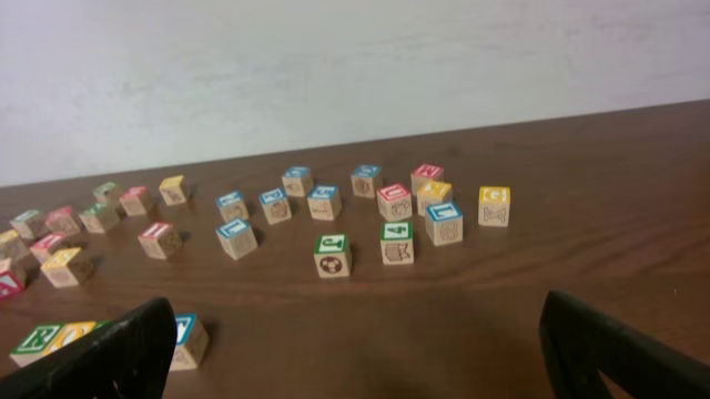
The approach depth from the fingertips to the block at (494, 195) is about 27.0 centimetres.
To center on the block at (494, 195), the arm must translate right.
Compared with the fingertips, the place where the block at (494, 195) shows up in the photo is higher.
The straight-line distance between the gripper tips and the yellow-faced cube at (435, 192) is 31.7 centimetres.
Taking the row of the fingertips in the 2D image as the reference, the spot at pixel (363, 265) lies above it.
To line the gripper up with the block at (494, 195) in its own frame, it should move 14.6 centimetres to the right and 8.1 centimetres down.
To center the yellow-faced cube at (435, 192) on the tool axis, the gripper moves 9.0 centimetres to the right and 8.7 centimetres down.
